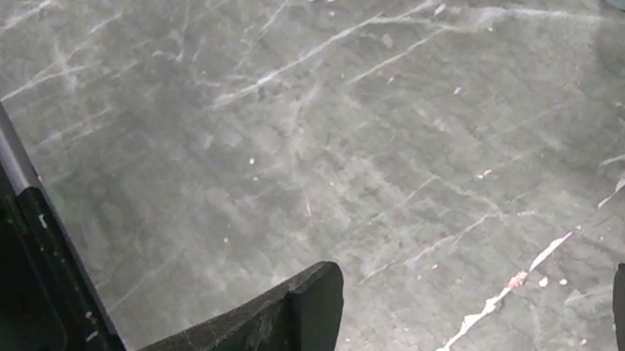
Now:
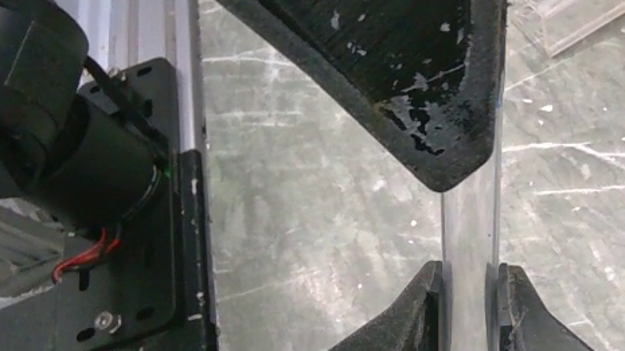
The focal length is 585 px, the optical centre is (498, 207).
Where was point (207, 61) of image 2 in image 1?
[6, 99]
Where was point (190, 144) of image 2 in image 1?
[23, 184]
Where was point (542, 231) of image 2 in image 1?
[367, 115]
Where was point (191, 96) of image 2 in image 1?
[4, 138]
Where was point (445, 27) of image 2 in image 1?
moved
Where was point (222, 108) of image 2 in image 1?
[38, 137]
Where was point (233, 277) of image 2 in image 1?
[112, 285]
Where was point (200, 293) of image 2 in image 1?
[89, 313]
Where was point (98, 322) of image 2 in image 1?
out of view
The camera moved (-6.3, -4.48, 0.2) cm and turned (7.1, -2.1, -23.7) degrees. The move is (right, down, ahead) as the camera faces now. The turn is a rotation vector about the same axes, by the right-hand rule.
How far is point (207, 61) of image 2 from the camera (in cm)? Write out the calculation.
Same point in image 1: (6, 99)
Lens distortion: too large to triangulate
Estimated depth ~ 40.9 cm
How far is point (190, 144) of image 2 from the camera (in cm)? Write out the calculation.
Same point in image 1: (23, 184)
Lens distortion: too large to triangulate
Estimated depth ~ 37.4 cm
